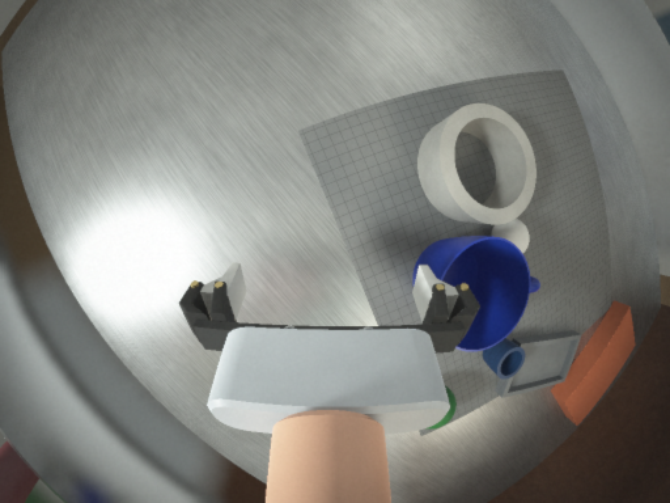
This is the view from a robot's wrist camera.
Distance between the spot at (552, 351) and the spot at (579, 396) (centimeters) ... 12
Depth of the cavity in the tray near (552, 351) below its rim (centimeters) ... 1
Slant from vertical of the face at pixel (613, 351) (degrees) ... 89
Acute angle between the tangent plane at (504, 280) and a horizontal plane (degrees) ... 83
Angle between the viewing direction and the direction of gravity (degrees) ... 9
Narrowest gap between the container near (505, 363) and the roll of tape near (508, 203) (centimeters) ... 13
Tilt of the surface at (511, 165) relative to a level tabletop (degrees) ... 90
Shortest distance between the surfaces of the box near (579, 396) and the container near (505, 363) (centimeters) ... 16
